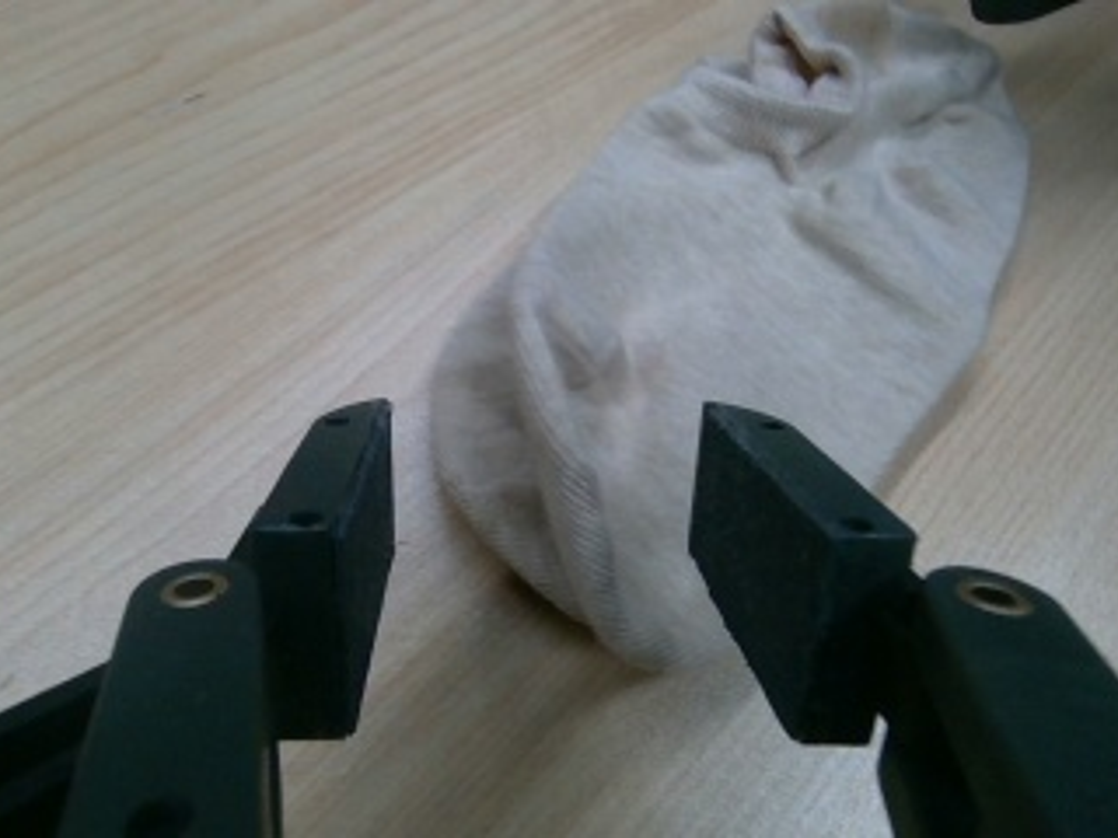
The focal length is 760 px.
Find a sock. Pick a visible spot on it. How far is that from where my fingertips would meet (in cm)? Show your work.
Where the fingertips would meet: at (536, 469), depth ≈ 11.4 cm
Sock: at (759, 298), depth ≈ 16.0 cm
Ahead = object depth - fingertip depth = 16.0 - 11.4 = 4.6 cm
Right of the fingertips ≈ 5.1 cm
Down from the fingertips ≈ -3.3 cm
Total distance = √(ahead² + right² + down²) = √(4.6² + 5.1² + (-3.3)²) = 7.6 cm
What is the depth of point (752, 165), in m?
0.180
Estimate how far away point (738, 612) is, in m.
0.087
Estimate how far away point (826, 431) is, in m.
0.140
